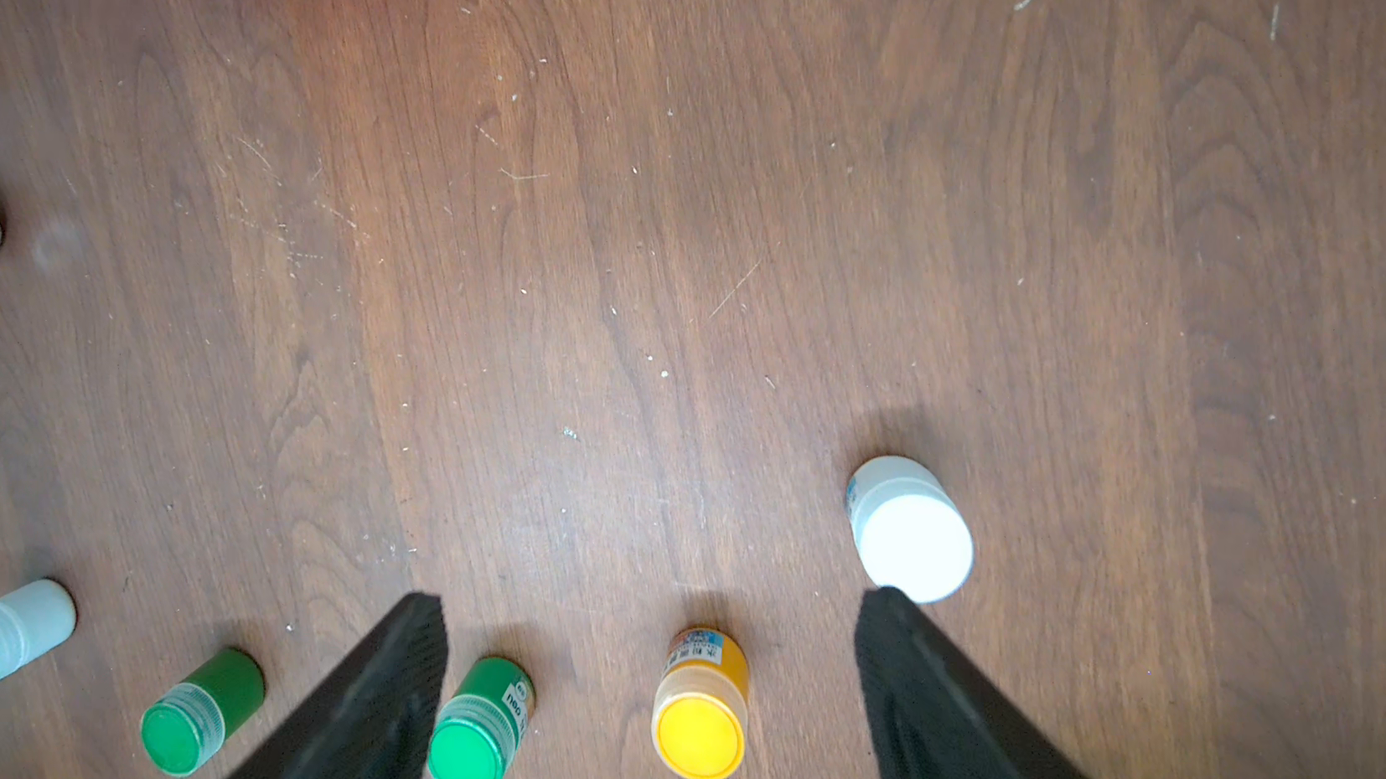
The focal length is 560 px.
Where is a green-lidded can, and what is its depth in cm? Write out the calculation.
Location: (204, 709)
Endpoints: (179, 682), (226, 738)
Apparent size = √((226 - 179)² + (738 - 682)²) = 73 px
True size ≈ 3.1 cm
Distance from the camera = focal length × true size / apparent size = 560 × 3.1 / 73 = 23.8 cm
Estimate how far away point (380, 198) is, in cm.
23.6
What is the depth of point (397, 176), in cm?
23.3
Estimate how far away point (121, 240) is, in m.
0.264
